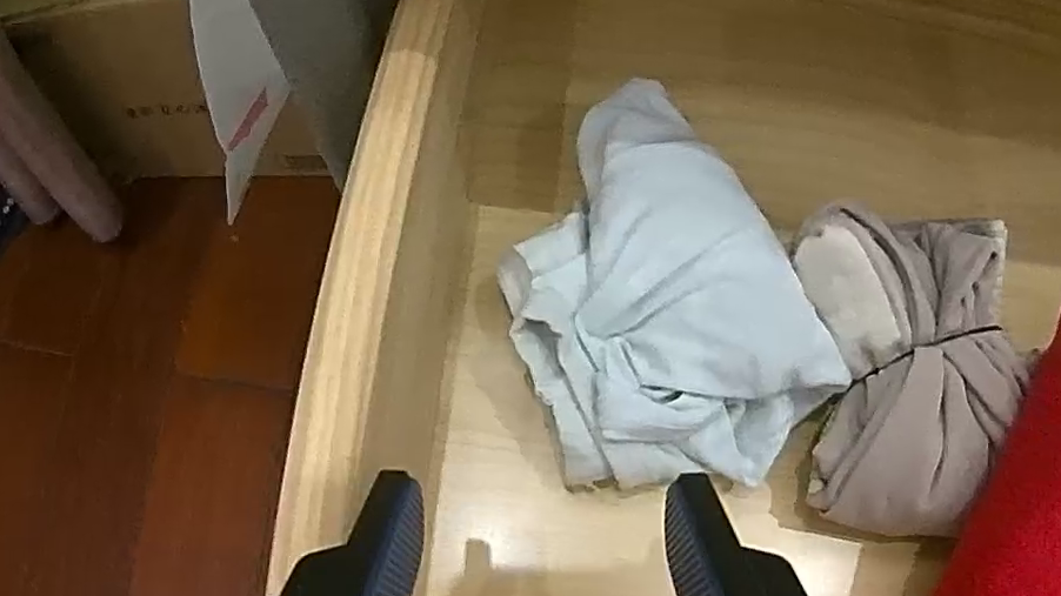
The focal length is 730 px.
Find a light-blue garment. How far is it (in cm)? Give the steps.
Position in the image: (673, 346)
Opposite edges: (530, 373), (775, 236)
Apparent span = sqrt((775 - 530)**2 + (373 - 236)**2) = 281 px
Physical span ~ 7.4 cm
Distance = focal length * physical span / apparent span = 730 * 7.4 / 281 = 19.2 cm
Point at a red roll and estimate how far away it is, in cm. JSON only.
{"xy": [1053, 558], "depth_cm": 13.0}
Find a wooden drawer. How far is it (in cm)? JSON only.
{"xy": [895, 75], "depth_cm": 25.5}
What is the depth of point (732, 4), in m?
0.267
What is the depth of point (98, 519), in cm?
49.8
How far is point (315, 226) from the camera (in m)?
0.595
